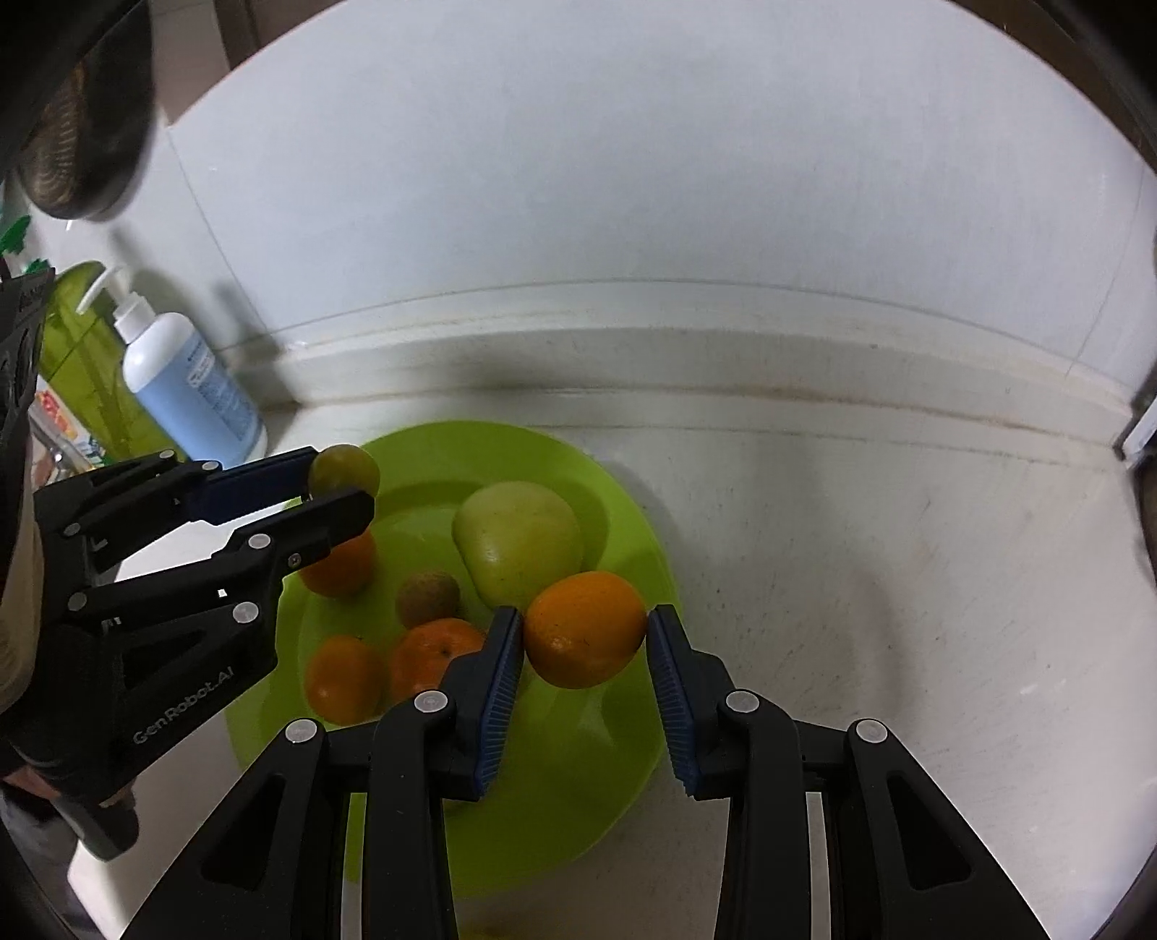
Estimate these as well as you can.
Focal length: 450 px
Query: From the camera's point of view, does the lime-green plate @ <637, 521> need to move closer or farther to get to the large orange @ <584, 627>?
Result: closer
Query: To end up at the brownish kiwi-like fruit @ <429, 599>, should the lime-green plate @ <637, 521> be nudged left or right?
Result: left
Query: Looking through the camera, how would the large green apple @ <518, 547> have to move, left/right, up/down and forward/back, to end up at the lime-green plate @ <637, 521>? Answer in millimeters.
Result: right 44; up 7; forward 29
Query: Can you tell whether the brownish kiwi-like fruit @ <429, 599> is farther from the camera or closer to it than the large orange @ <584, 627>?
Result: farther
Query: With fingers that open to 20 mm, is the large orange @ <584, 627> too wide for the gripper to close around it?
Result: yes
